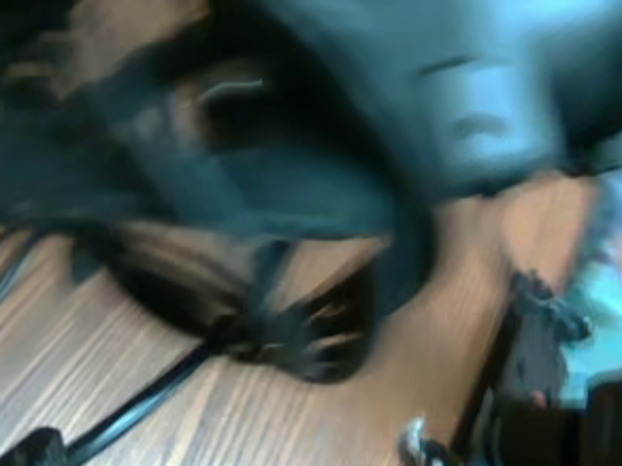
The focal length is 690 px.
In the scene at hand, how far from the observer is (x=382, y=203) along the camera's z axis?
3.75 inches

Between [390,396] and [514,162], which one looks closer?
[514,162]

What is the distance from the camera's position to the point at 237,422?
0.430 metres

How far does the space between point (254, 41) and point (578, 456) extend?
0.441 m

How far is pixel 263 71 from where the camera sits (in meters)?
0.093

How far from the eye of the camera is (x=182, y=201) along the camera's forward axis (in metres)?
0.095

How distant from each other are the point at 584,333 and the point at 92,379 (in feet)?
1.473

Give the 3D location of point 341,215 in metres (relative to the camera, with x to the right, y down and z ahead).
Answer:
(0.004, -0.002, 0.094)

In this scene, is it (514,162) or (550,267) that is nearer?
(514,162)

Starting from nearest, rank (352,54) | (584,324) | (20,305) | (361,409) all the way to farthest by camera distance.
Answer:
1. (352,54)
2. (20,305)
3. (361,409)
4. (584,324)

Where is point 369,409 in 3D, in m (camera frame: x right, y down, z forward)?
(0.040, 0.126, 0.502)

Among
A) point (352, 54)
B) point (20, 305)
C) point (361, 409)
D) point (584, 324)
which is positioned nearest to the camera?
point (352, 54)

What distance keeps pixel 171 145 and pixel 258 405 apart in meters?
0.368

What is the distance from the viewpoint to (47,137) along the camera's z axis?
9.8cm

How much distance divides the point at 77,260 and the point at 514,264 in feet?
1.328

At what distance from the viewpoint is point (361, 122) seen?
91 mm

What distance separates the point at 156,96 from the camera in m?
0.096

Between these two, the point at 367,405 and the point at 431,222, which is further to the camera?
the point at 367,405

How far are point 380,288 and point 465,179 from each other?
21mm

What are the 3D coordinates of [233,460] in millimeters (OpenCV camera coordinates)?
(-49, 140, 425)

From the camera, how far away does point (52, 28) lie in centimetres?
9.6

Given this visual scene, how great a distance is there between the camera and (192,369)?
0.416 meters

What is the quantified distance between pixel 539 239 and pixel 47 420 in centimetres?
48.0
